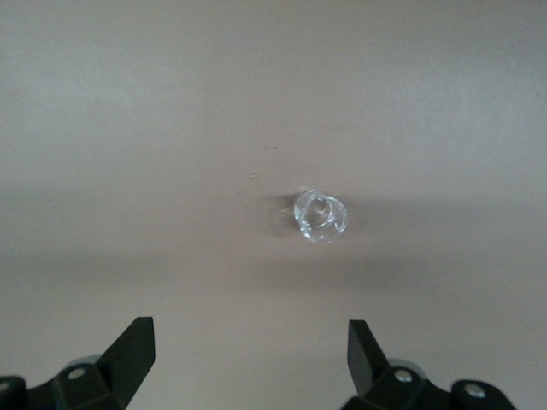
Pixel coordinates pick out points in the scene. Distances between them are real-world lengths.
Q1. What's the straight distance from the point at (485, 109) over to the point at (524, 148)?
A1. 7 cm

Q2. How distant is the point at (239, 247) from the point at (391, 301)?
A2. 20 cm

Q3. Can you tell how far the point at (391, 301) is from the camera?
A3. 41 cm

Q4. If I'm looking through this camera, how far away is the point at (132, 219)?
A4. 37 cm

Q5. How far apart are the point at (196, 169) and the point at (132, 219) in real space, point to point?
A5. 9 cm

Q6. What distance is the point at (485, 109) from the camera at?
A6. 38 cm

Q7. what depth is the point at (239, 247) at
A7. 38 cm

